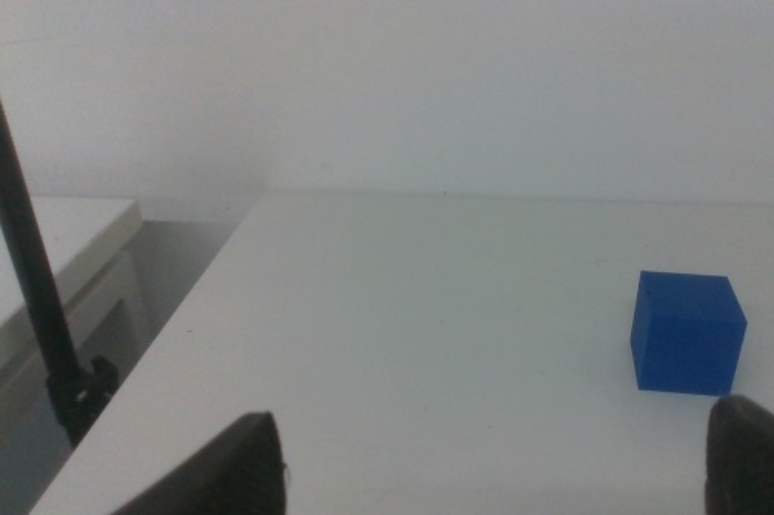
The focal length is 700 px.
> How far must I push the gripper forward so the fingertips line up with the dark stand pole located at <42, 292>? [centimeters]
around 26.6 centimeters
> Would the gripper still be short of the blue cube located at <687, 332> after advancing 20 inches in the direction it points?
no
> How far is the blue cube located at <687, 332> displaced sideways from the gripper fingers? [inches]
right 4.2 inches
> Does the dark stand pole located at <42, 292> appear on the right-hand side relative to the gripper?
no
